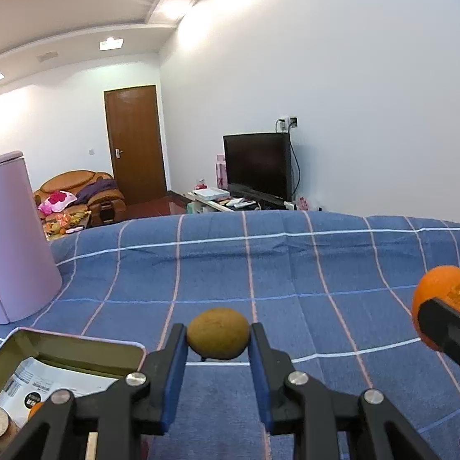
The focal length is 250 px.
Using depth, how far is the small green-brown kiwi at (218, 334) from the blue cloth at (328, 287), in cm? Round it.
About 22 cm.

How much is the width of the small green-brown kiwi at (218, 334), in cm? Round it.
About 3 cm.

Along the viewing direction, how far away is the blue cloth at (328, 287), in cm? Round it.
About 28 cm.

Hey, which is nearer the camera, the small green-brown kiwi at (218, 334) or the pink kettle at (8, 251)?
The small green-brown kiwi.

